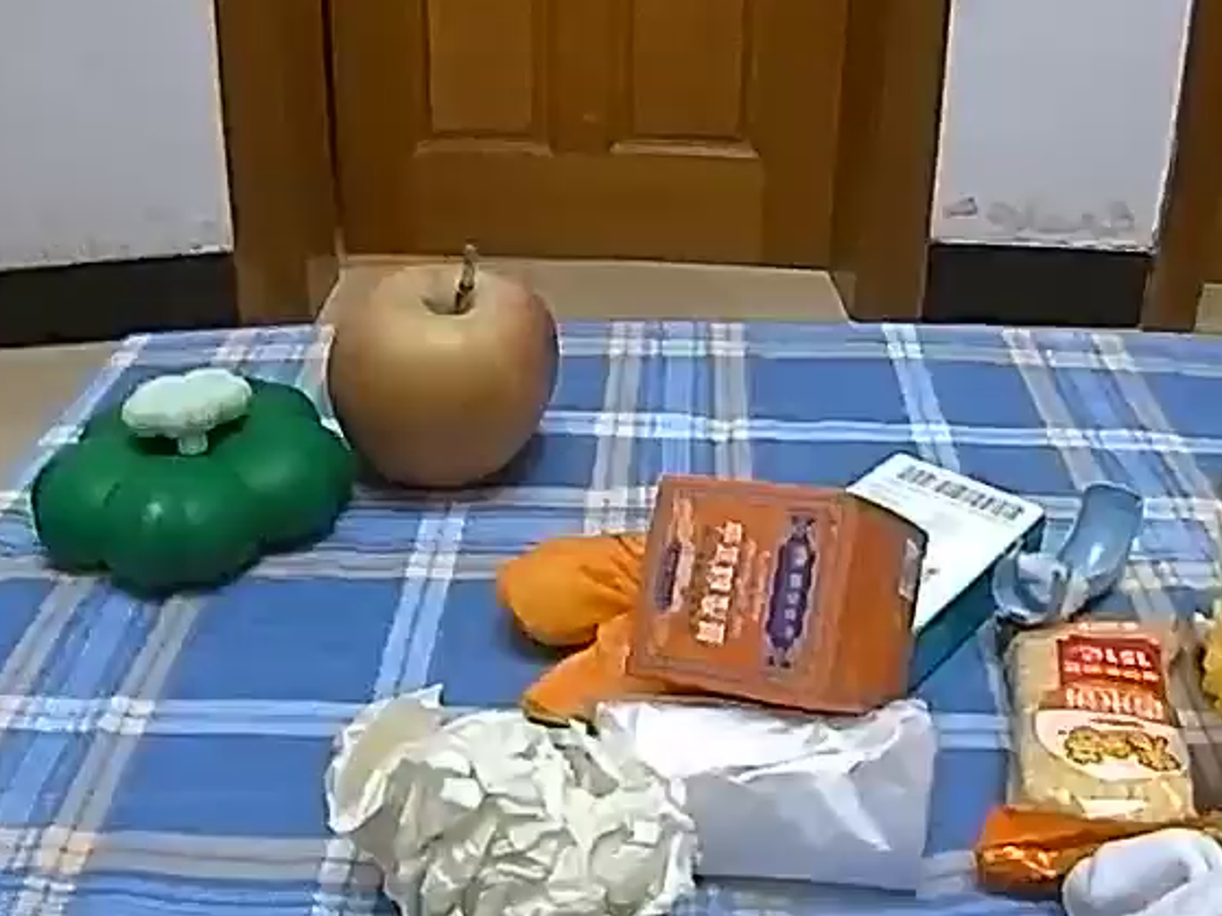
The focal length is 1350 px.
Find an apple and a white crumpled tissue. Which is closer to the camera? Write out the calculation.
Apple: pixel (442, 374), depth ≈ 37.6 cm
White crumpled tissue: pixel (517, 858), depth ≈ 22.0 cm
Compare the depths: 22.0 < 37.6
Closer to the camera: white crumpled tissue
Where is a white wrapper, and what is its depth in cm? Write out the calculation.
Pixel: (809, 790)
Endpoints: (769, 714), (770, 880)
Apparent size = √((770 − 769)² + (880 − 714)²) = 166 px
True size ≈ 3.4 cm
Distance = focal length × true size / apparent size = 1350 × 3.4 / 166 = 27.7 cm
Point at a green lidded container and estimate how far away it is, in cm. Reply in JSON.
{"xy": [191, 484], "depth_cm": 35.2}
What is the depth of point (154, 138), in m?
1.673
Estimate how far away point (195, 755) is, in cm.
29.6
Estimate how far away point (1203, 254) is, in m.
1.939
